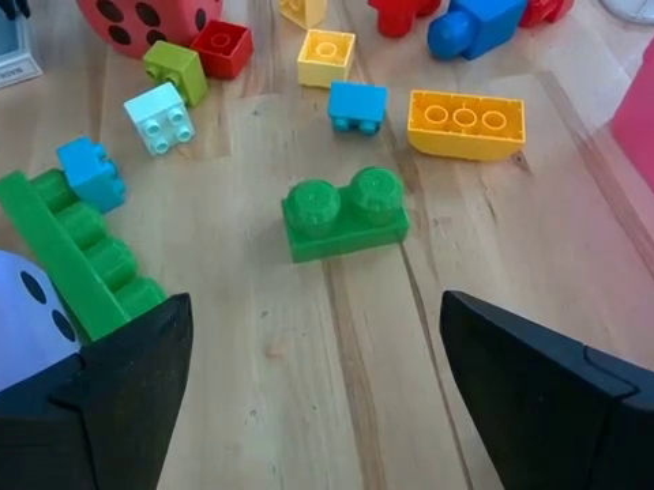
[request] Reading the picture as a north-up map, is the long green brick located at (76,259) further north than the yellow brick located at (466,123)? Return JSON.
[reply] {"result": "no"}
[request] Should a centred tool travel away from or towards the right side of the frame to grab the yellow brick located at (466,123)? Return JSON.
[reply] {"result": "towards"}
[request] The yellow brick located at (466,123) would fall on which page of a book spread, left or right, if the image is printed mirrored? Return JSON.
[reply] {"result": "left"}
[request] With x increasing to the right across the image, is the x-coordinate of the green two-stud brick located at (345,214) less than that of the long green brick located at (76,259)? Return JSON.
[reply] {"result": "no"}
[request] Looking at the front of a transparency of this image, is the green two-stud brick located at (345,214) on the right or left of the long green brick located at (76,259)? Return JSON.
[reply] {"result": "right"}
